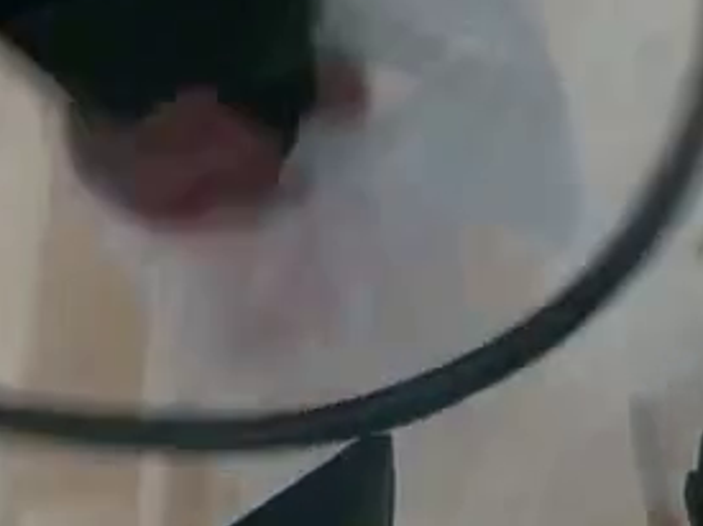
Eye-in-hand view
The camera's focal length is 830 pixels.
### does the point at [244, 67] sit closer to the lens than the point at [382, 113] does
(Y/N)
Y.

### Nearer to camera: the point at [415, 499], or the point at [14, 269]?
The point at [415, 499].

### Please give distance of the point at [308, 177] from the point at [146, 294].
Approx. 7.6 cm.

